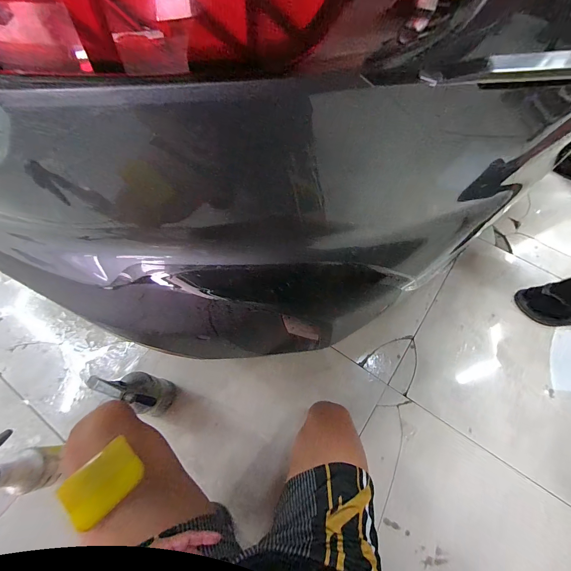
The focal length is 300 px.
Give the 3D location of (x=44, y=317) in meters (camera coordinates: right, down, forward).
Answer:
(-0.760, 0.101, 0.962)

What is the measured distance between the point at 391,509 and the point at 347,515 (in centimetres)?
29.4

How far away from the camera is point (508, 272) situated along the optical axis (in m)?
1.00

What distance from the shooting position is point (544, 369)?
0.87 meters

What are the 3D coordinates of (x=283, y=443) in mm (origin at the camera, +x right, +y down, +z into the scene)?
(-6, 406, 782)

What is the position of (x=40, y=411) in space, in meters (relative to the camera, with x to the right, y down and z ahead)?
(-0.674, 0.348, 0.839)

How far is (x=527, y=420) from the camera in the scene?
2.676 feet

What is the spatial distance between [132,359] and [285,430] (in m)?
0.48

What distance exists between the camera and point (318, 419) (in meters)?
0.73

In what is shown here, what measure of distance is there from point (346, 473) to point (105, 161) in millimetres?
633

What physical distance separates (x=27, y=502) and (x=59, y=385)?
10.99 inches

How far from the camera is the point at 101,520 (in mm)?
415

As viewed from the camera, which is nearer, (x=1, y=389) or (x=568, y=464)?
(x=568, y=464)

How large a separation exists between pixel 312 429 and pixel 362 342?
293 mm

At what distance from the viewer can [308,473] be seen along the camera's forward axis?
23.15 inches

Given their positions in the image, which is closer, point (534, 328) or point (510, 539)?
point (510, 539)

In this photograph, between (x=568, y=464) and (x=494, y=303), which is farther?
(x=494, y=303)

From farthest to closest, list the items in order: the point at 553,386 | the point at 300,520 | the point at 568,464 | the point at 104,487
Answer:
the point at 553,386 → the point at 568,464 → the point at 300,520 → the point at 104,487

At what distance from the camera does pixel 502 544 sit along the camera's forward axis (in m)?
0.67

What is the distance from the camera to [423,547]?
690 millimetres

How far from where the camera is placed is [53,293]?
420 mm

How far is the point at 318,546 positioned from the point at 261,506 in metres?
0.29

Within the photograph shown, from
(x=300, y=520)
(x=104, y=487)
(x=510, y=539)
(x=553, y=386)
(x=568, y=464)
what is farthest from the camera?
(x=553, y=386)
